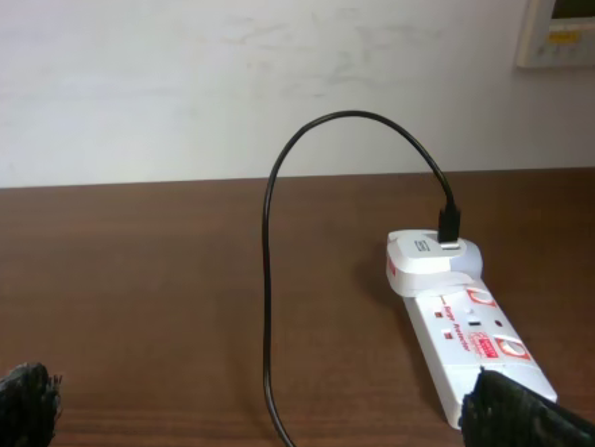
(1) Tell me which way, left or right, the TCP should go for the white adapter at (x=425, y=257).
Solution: right
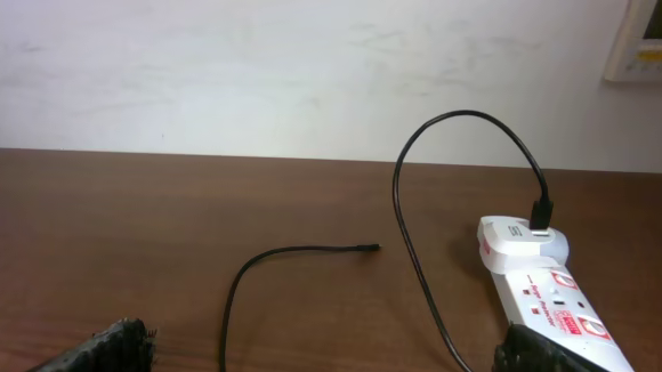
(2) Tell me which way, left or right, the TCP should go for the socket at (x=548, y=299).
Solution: right
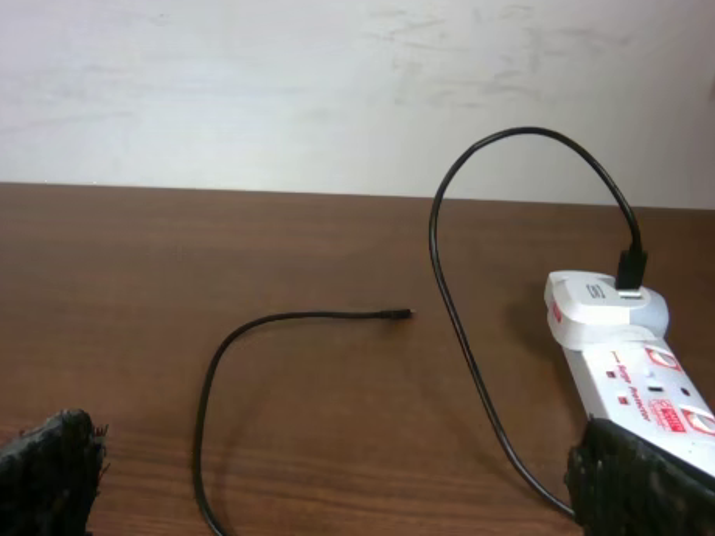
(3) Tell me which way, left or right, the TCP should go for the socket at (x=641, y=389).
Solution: right
